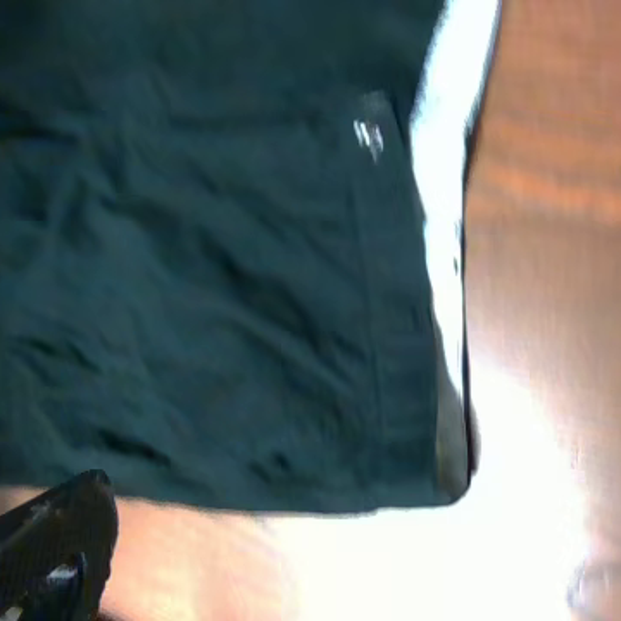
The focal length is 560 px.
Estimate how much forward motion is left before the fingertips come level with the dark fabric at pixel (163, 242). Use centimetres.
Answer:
30
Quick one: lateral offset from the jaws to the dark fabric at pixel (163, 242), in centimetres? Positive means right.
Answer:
-16
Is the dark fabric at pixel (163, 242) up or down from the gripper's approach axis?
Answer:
down
